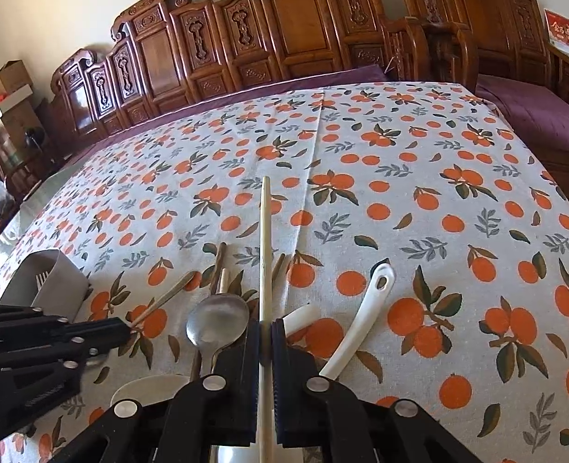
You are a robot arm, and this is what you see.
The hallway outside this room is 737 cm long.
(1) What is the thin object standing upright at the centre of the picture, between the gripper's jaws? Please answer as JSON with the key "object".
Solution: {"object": "chopstick"}
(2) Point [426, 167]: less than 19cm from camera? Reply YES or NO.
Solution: NO
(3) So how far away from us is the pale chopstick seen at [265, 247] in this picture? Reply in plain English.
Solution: The pale chopstick seen at [265, 247] sits 15.8cm from the camera.
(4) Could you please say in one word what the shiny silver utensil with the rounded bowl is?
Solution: Spoon
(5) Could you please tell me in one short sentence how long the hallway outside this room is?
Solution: The hallway outside this room is 737 cm long.
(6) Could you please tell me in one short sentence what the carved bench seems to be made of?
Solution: The carved bench seems to be made of wood.
